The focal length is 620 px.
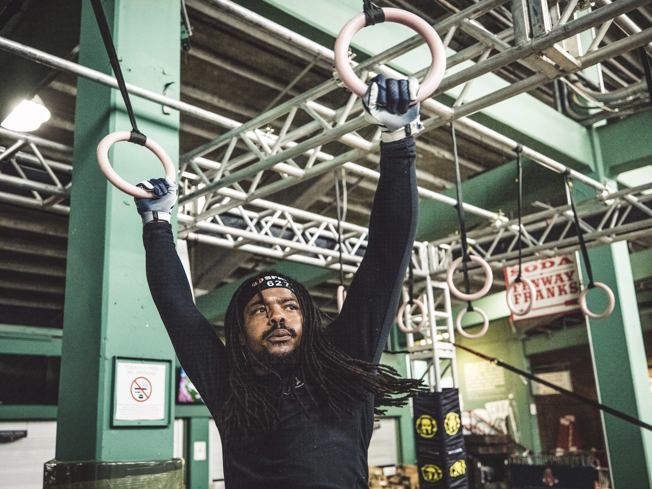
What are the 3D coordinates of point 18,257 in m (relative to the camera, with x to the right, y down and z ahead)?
(-4.18, 0.18, 8.36)

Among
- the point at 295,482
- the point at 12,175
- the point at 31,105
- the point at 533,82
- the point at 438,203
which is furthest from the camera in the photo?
the point at 438,203

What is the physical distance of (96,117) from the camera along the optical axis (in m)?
3.33

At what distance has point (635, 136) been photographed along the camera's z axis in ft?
22.2

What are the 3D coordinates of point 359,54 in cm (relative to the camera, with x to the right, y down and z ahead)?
(25, -141, 463)

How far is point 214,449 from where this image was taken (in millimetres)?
10356

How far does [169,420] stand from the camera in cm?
307

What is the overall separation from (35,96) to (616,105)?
513 centimetres

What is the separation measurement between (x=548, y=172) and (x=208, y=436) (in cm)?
686

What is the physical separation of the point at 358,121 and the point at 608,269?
4500mm

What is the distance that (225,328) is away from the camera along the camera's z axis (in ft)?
5.22

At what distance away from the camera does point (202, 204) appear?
615cm

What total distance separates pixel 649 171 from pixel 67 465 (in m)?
8.04

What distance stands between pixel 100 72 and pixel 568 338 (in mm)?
13340

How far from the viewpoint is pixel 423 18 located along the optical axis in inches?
202

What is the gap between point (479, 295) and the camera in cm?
434

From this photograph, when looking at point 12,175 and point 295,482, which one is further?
point 12,175

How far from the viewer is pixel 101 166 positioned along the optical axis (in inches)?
75.6

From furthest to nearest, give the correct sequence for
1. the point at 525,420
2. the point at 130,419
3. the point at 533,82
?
the point at 525,420 → the point at 533,82 → the point at 130,419

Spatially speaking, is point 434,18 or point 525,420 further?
point 525,420

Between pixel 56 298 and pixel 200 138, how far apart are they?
4.64 m

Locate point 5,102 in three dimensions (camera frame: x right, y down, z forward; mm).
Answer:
(-2458, -1086, 4714)

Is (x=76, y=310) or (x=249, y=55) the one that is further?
(x=249, y=55)
